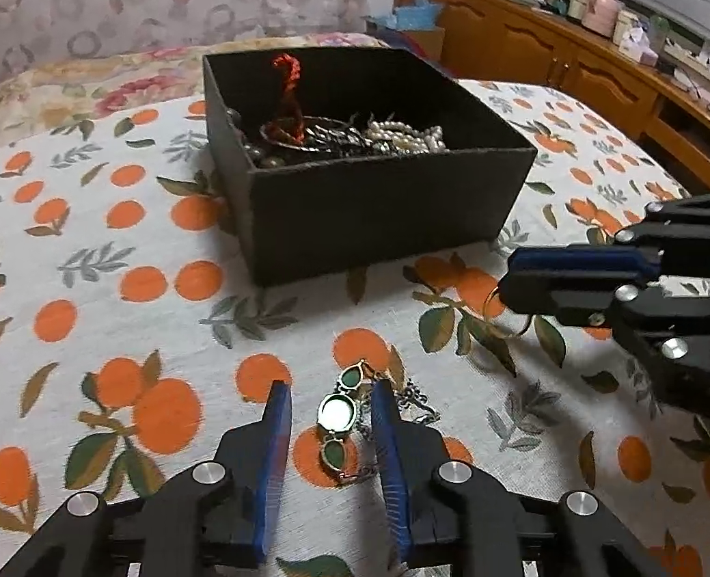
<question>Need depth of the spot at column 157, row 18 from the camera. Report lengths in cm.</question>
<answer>Approximately 146.7 centimeters.</answer>
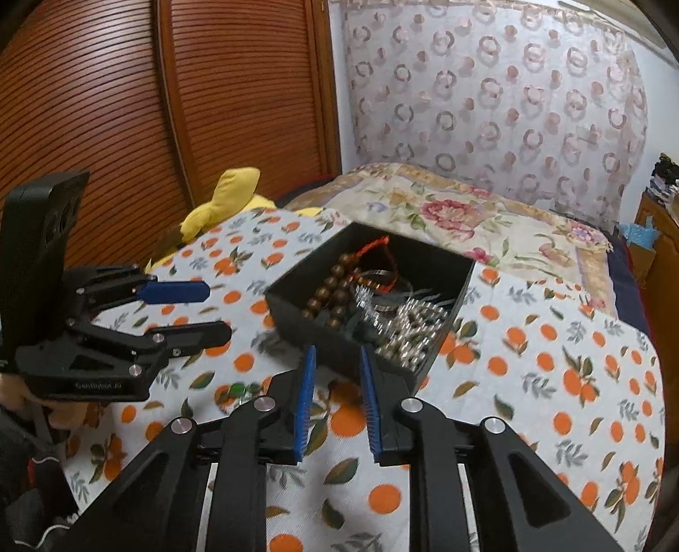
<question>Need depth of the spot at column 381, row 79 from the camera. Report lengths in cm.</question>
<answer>Approximately 166.7 centimeters.</answer>
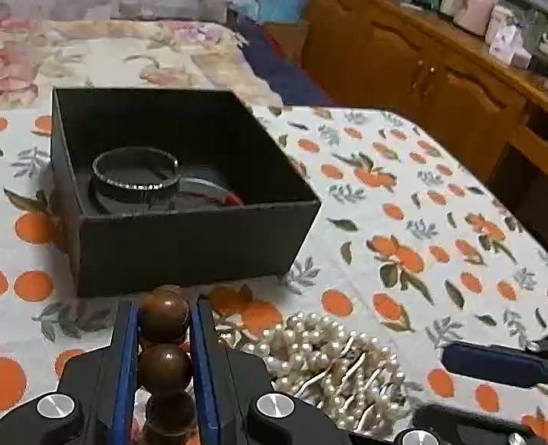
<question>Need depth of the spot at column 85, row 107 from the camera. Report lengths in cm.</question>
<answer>Approximately 27.9 centimeters.</answer>
